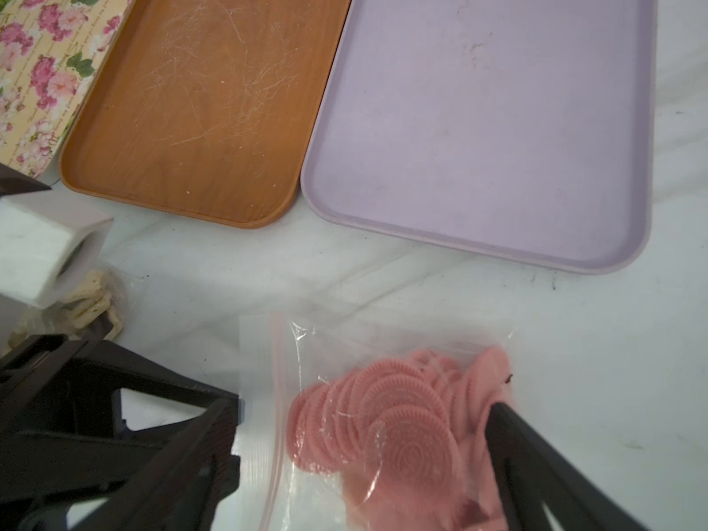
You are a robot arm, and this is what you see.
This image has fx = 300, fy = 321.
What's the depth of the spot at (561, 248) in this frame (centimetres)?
I'd say 18.4 centimetres.
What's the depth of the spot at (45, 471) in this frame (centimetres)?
I'd say 9.5 centimetres.
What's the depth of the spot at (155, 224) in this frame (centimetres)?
I'd say 24.4 centimetres.
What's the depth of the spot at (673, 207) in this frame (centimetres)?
I'd say 18.2 centimetres.
